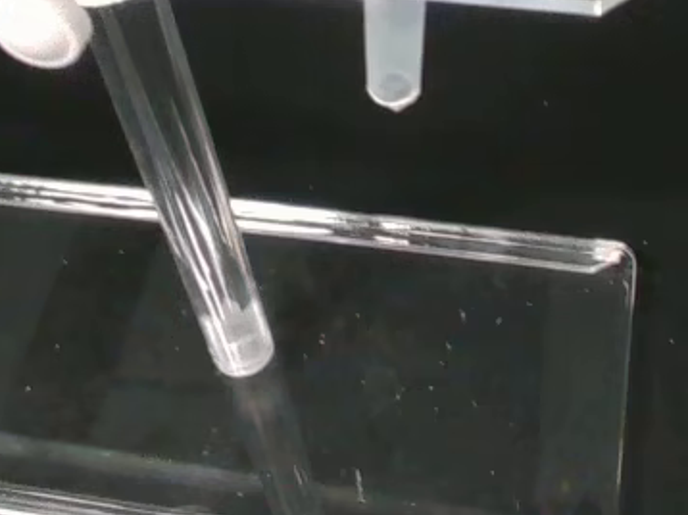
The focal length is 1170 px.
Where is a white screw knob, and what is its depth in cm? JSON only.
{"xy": [41, 20], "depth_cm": 17.7}
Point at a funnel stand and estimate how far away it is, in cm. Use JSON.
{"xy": [531, 387], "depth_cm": 30.0}
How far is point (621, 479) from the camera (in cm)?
28.4
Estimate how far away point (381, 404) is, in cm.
29.9
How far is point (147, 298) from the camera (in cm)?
32.5
